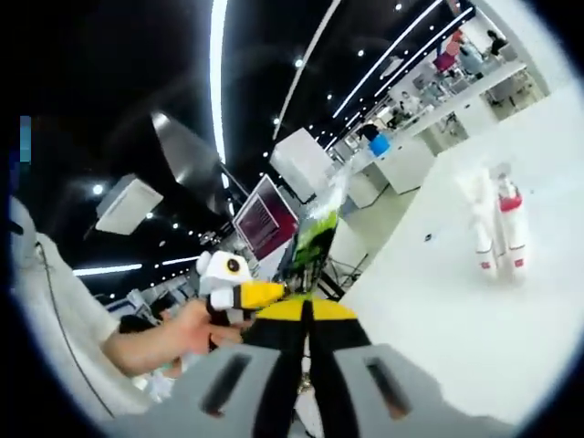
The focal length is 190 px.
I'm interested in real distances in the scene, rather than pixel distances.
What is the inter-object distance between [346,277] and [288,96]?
11.007 ft

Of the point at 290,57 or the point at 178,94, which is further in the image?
the point at 290,57

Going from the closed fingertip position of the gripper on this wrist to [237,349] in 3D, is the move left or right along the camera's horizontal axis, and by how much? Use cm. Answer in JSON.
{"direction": "left", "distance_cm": 3.5}

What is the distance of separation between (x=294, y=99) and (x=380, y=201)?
276.6 centimetres

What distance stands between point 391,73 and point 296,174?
165.93 inches

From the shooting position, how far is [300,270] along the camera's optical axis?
0.146 metres

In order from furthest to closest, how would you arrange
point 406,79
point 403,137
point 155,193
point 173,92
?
point 406,79, point 403,137, point 155,193, point 173,92

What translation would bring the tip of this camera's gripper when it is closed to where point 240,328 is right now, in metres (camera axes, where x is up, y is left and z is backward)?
(-0.101, 0.099, -0.088)

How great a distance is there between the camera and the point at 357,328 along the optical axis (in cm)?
7.6

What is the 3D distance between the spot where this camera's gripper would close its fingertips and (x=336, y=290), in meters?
0.753

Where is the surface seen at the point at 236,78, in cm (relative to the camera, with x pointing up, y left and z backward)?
(185.5, 93.0, -199.8)

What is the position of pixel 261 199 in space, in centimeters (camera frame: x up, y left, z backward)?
(5.4, 15.8, -68.0)

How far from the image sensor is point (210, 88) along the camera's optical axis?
1621 millimetres

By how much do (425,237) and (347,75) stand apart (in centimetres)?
478.5

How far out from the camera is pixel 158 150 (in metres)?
1.906

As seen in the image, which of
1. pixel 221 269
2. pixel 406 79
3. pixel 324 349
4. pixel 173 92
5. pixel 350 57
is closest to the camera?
pixel 324 349

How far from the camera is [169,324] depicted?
0.202m

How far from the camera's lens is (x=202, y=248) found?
5279mm

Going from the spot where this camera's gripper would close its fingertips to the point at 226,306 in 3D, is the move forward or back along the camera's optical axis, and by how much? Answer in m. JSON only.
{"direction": "forward", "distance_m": 0.045}

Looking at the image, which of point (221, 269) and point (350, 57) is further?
point (350, 57)

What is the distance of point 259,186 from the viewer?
0.666 metres

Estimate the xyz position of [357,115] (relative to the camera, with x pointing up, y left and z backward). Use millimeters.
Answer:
(2962, -1558, -5049)

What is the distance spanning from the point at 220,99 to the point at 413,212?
91.85 inches

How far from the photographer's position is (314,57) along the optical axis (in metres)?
2.552

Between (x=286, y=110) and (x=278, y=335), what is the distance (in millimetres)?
4379

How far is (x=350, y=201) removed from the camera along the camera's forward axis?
14.204ft
